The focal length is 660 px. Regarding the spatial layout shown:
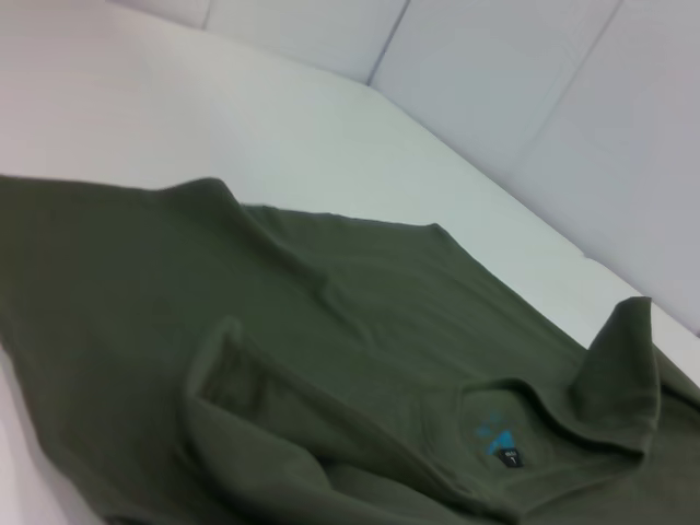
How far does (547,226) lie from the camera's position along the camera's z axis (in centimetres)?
103.7

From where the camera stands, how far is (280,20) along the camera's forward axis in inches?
44.91

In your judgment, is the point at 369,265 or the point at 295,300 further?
the point at 369,265

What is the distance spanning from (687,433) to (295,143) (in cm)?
49.7

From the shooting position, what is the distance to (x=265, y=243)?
49.8 cm

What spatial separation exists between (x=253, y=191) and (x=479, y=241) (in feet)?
1.045

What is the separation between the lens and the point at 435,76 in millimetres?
1242

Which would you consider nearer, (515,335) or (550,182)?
(515,335)

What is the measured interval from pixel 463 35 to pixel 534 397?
0.885 metres

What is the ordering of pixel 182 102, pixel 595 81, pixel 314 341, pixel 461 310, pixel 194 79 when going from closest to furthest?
1. pixel 314 341
2. pixel 461 310
3. pixel 182 102
4. pixel 194 79
5. pixel 595 81

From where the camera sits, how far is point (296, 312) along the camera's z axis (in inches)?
17.66

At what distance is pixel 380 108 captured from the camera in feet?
3.963

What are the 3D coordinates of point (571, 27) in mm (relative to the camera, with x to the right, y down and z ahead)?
(359, -376, 1058)

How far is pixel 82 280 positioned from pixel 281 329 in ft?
0.396

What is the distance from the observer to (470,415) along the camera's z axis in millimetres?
439

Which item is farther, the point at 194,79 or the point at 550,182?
the point at 550,182

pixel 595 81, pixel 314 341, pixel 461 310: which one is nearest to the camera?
pixel 314 341

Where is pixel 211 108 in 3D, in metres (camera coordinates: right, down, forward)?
(-0.146, -0.176, 0.746)

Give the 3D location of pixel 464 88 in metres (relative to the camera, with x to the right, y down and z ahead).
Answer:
(0.217, -0.320, 1.197)

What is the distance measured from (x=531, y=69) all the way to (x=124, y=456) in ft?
3.274

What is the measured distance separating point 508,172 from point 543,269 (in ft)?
1.141

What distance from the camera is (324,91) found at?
3.624ft

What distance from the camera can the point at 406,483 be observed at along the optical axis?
35.4cm
